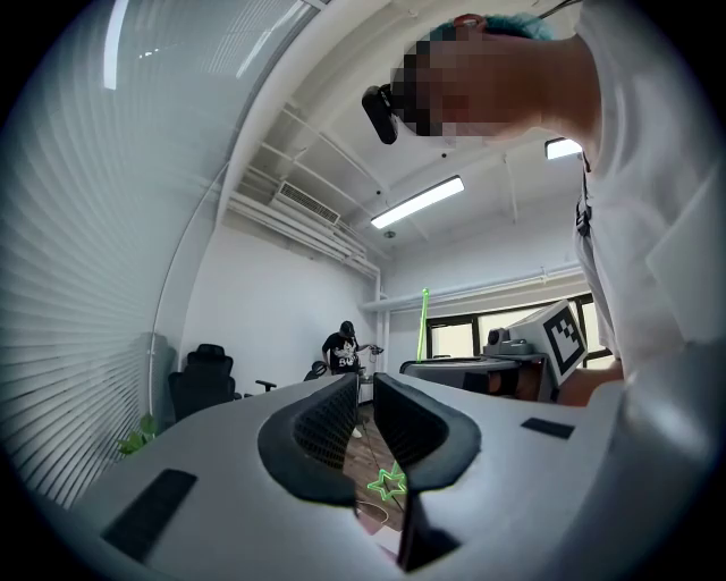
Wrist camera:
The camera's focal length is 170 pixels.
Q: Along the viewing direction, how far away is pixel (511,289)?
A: 2.31 metres.
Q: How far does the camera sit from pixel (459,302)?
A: 2.84 metres.
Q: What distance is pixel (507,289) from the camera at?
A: 2.36 metres.
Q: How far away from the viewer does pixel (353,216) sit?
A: 2.88 metres.
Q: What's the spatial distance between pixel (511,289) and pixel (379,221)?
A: 2.40 metres.
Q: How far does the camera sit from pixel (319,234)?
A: 2.43 metres.
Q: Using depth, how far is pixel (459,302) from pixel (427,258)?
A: 1.04 metres.
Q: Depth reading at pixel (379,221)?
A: 2.20 metres.
